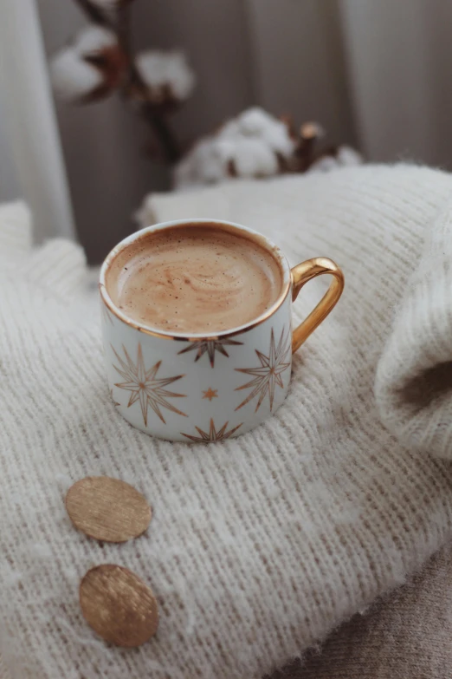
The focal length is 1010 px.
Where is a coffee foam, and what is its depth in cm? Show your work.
Position in the image: (194, 279)
Opposite edges: (106, 281), (280, 277)
Apparent size = √((280 − 106)² + (281 − 277)²) = 174 px
Real size ≈ 7.7 cm
Depth = focal length × real size / apparent size = 1010 × 7.7 / 174 = 44.7 cm
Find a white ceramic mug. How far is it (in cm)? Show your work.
Position in the image: (209, 363)
Opposite edges: (113, 400), (340, 294)
Apparent size = √((340 − 113)² + (400 − 294)²) = 251 px
Real size ≈ 10.6 cm
Depth = focal length × real size / apparent size = 1010 × 10.6 / 251 = 42.7 cm
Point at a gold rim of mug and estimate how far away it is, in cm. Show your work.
Position in the image: (196, 336)
Opposite edges: (99, 284), (291, 277)
Apparent size = √((291 − 99)² + (284 − 277)²) = 192 px
Real size ≈ 8.3 cm
Depth = focal length × real size / apparent size = 1010 × 8.3 / 192 = 43.7 cm
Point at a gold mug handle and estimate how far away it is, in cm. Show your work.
Position in the image: (324, 303)
Opposite edges: (293, 352), (324, 257)
Apparent size = √((324 − 293)² + (352 − 257)²) = 100 px
Real size ≈ 4.5 cm
Depth = focal length × real size / apparent size = 1010 × 4.5 / 100 = 45.5 cm
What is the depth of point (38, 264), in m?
0.562
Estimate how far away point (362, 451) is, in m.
0.451
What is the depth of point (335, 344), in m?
0.482
